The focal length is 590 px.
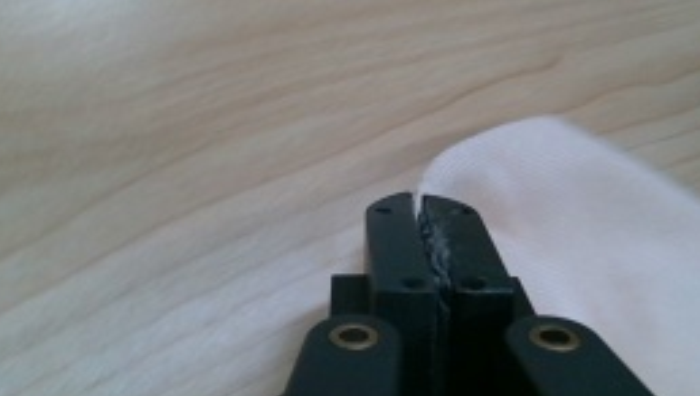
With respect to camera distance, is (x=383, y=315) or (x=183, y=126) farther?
(x=183, y=126)

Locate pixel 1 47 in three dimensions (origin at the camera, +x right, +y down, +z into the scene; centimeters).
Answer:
(-7.1, -3.1, 12.2)

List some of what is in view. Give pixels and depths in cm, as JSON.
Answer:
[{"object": "sock", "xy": [622, 264], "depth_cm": 14.2}]

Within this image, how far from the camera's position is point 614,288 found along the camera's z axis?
13.6 centimetres

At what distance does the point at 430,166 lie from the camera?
14.1 centimetres

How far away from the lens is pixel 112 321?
0.331 ft

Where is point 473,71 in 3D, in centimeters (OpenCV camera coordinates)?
(3.5, -3.5, 16.6)

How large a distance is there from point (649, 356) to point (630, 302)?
0.54 inches

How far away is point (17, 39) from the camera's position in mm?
124

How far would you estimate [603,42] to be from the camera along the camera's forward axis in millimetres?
196

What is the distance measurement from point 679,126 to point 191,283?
160 mm

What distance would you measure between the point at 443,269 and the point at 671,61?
0.164 meters

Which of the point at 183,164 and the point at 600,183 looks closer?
the point at 183,164

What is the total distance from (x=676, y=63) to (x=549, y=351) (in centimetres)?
17.6

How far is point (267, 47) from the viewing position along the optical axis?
145mm

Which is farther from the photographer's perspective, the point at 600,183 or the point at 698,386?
the point at 600,183

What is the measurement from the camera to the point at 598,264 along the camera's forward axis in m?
0.139

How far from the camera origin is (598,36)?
0.646 feet
